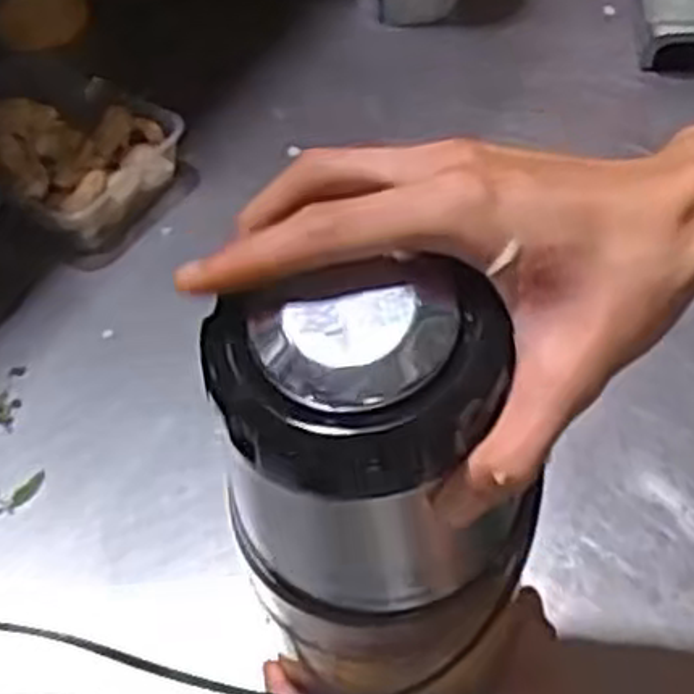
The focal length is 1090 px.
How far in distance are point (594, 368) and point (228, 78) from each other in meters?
0.609

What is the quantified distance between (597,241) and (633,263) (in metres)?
0.013

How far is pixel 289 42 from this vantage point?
0.893 metres

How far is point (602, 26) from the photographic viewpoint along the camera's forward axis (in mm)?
879

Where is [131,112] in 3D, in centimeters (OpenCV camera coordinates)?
(-15.5, -17.0, 78.4)

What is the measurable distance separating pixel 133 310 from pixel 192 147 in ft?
0.513

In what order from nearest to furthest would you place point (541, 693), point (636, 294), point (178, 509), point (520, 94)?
point (636, 294) < point (541, 693) < point (178, 509) < point (520, 94)

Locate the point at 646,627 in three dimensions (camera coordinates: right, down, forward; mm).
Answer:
(150, 138, 554)

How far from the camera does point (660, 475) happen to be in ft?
1.993

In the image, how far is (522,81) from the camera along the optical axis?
854mm

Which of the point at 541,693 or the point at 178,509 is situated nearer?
the point at 541,693

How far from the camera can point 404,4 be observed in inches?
35.22

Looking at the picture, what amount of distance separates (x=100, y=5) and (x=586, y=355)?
0.706m

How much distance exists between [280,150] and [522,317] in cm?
51.5

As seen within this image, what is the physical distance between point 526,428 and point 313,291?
7.8cm

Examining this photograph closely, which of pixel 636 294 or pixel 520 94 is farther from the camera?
pixel 520 94

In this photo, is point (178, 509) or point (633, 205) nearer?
point (633, 205)

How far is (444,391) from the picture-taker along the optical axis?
0.326 meters

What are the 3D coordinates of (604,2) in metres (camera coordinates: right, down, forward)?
(0.216, -0.289, 0.887)

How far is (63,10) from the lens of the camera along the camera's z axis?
36.12 inches

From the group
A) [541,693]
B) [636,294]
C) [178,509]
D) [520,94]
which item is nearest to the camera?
[636,294]

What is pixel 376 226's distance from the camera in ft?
1.071

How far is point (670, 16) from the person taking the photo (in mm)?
822
